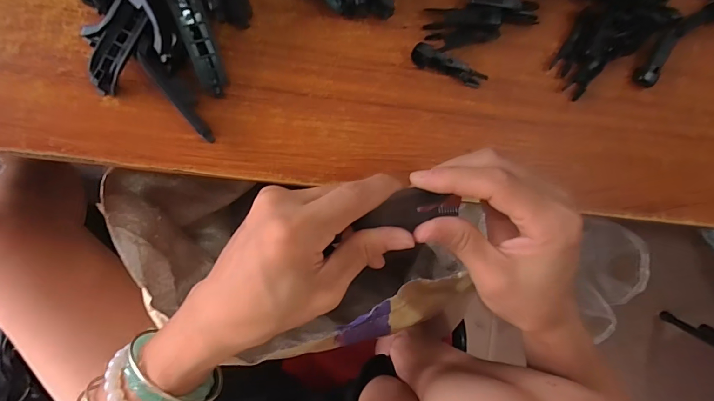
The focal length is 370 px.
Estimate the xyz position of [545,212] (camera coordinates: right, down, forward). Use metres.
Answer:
(0.091, 0.006, 0.180)

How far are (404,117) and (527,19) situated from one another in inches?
4.74

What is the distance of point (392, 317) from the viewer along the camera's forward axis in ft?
1.067

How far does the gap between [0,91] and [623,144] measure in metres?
0.446

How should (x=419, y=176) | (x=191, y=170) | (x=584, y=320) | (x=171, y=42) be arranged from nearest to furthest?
(x=419, y=176) < (x=171, y=42) < (x=191, y=170) < (x=584, y=320)

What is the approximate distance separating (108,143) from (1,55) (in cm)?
8.2

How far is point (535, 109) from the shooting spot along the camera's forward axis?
28.7cm

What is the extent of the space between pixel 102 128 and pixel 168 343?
0.149 m

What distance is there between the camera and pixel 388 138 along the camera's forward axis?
27.0 centimetres

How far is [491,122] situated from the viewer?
283mm

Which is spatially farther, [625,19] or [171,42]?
[625,19]

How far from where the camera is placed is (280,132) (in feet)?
0.852

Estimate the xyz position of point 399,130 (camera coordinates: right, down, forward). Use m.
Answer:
(0.031, -0.051, 0.271)

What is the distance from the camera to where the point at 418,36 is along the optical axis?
0.895 feet

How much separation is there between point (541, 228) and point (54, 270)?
40.4 centimetres

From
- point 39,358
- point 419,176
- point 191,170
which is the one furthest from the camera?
point 39,358

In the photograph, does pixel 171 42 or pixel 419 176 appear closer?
pixel 419 176

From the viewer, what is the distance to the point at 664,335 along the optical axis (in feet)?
3.201

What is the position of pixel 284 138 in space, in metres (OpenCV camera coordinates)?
(-0.051, -0.043, 0.260)

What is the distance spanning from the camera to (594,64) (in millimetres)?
282

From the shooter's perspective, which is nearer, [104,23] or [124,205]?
[104,23]

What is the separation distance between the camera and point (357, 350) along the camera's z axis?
0.472m

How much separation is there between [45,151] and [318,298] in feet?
0.679
